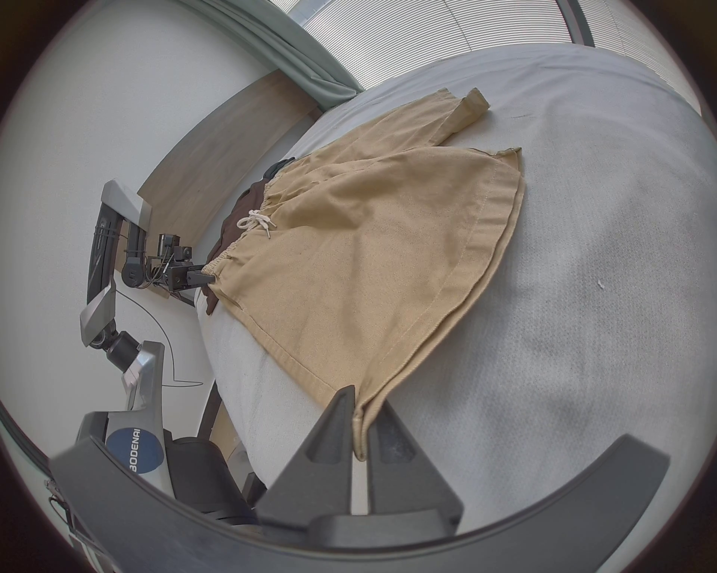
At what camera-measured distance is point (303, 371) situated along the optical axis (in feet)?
0.47

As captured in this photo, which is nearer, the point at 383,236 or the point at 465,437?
the point at 465,437

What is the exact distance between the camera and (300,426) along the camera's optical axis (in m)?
0.13

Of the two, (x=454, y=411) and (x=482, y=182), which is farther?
(x=482, y=182)

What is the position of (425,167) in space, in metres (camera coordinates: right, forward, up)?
(0.059, 0.145, 0.102)

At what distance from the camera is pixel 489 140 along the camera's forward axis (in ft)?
0.47

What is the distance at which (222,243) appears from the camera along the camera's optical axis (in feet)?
1.63

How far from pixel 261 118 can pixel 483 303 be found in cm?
136.7

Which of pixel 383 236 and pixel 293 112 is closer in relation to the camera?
pixel 383 236

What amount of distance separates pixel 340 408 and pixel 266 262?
0.24 metres

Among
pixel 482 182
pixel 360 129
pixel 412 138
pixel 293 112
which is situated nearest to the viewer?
pixel 482 182

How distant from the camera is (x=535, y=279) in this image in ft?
0.27

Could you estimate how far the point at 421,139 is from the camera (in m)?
0.20

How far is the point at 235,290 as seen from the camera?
273 mm

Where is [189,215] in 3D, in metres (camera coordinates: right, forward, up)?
(-0.783, 0.694, 0.333)

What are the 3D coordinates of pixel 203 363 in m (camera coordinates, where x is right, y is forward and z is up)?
(-0.895, 0.900, -0.450)

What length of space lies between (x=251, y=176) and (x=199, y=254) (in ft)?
1.60

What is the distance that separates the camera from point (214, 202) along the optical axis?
0.77 metres

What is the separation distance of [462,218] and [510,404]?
0.378ft

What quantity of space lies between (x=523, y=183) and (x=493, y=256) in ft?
0.22

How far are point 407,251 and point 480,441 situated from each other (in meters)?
0.12

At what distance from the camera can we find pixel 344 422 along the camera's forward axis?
63 millimetres

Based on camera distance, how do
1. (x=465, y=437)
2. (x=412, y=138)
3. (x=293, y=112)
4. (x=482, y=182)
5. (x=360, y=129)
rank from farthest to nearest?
1. (x=293, y=112)
2. (x=360, y=129)
3. (x=412, y=138)
4. (x=482, y=182)
5. (x=465, y=437)
